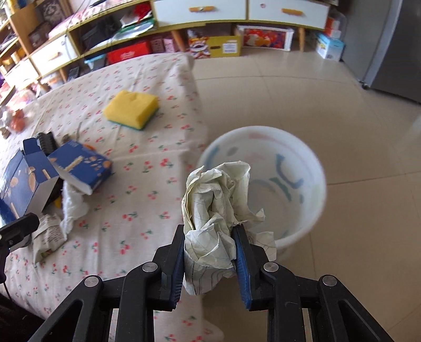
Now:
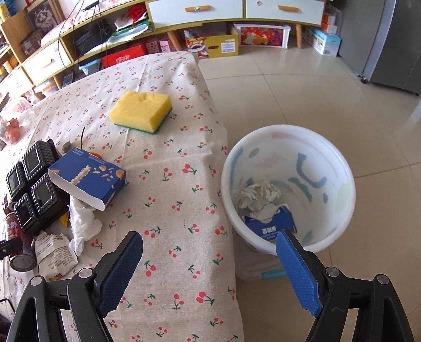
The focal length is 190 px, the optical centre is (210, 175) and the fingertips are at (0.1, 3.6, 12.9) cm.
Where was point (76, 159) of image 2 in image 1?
[71, 150]
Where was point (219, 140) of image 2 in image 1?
[199, 138]
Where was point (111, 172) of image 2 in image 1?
[99, 162]
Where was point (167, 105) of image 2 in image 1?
[154, 105]
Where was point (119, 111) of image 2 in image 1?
[112, 109]
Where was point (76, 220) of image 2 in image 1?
[68, 202]
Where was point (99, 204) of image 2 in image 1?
[87, 189]
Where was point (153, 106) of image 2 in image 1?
[141, 105]
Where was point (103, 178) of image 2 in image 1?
[91, 167]
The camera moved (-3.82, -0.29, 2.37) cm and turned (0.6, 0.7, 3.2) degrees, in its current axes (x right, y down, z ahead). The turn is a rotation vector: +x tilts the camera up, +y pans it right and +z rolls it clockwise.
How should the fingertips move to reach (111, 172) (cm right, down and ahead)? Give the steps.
In image 1: (99, 162)
Lens distortion: too large to triangulate
Estimated depth ≈ 20.5 cm
Right of the camera ≈ -11.9 cm
Down from the camera ≈ -0.4 cm
From the fingertips = (right, down, depth) - fingertips = (-11.9, -0.4, 20.5) - (0.1, 3.6, 12.9) = (-12.0, -4.0, 7.6) cm
Between the fingers? no
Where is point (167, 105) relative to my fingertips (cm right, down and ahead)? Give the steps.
In image 1: (154, 105)
Lens distortion: too large to triangulate
Estimated depth ≈ 26.2 cm
Right of the camera ≈ -6.3 cm
Down from the camera ≈ -10.5 cm
From the fingertips = (right, down, depth) - fingertips = (-6.3, -10.5, 26.2) - (0.1, 3.6, 12.9) = (-6.4, -14.1, 13.3) cm
Between the fingers? no
